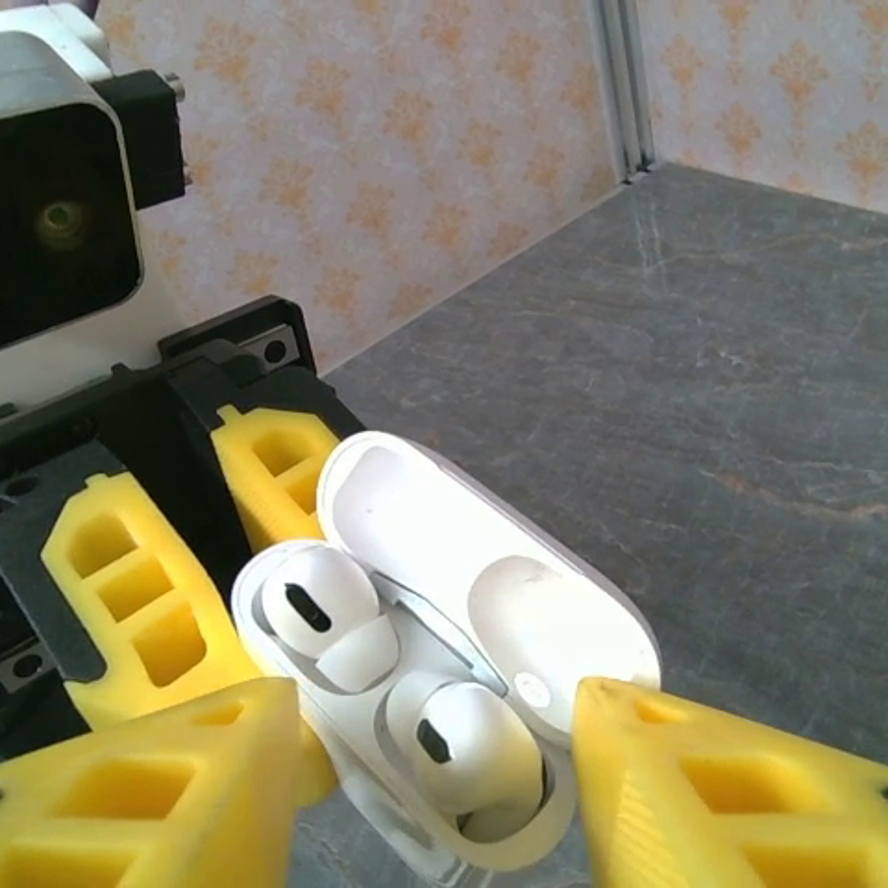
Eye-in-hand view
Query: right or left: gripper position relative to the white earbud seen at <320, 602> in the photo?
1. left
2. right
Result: 2.
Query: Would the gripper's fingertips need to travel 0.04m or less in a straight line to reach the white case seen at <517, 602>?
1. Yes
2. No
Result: 1.
